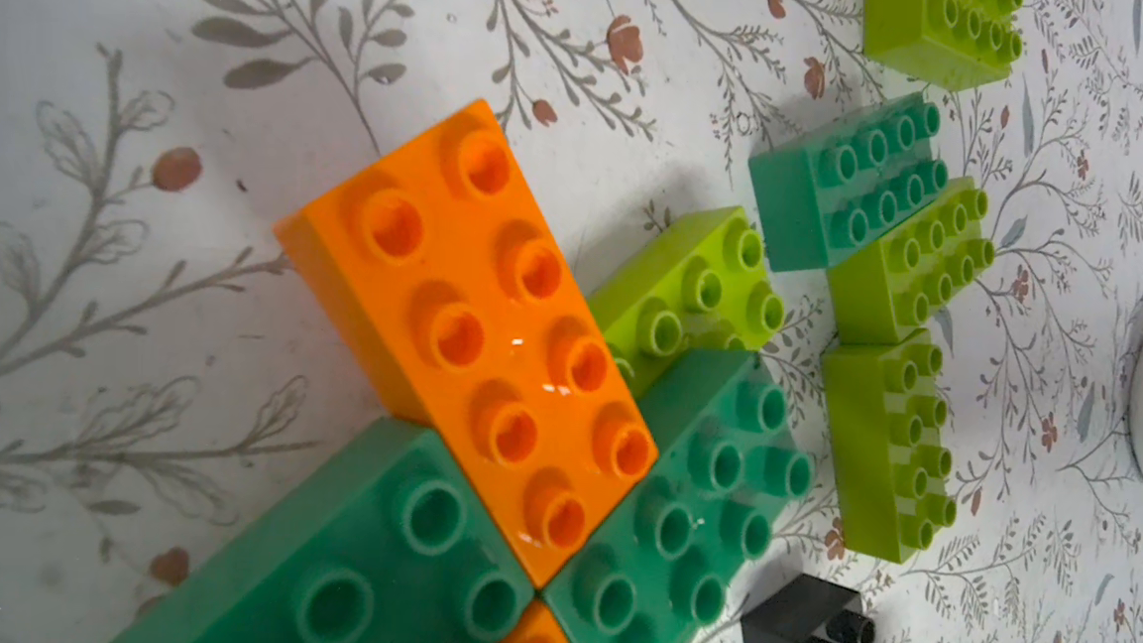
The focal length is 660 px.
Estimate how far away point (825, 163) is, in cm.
16.9
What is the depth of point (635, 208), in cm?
15.9
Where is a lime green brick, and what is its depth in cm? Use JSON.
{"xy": [691, 297], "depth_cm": 14.2}
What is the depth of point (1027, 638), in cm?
30.8
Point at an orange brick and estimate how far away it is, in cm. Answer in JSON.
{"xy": [426, 255], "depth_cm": 9.0}
